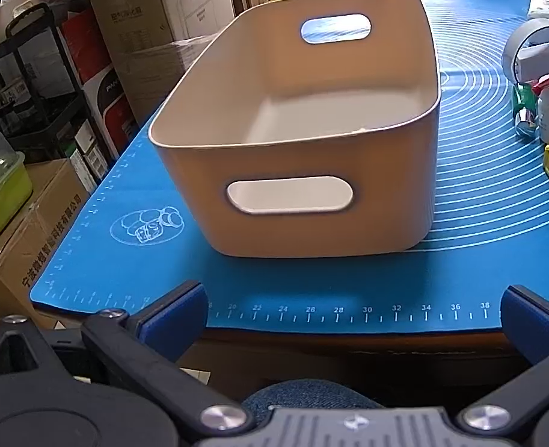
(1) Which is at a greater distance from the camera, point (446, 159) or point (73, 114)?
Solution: point (73, 114)
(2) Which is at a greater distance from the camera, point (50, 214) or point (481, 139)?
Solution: point (50, 214)
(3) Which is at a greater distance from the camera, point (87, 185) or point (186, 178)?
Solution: point (87, 185)
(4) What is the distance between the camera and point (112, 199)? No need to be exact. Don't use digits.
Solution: eighteen inches
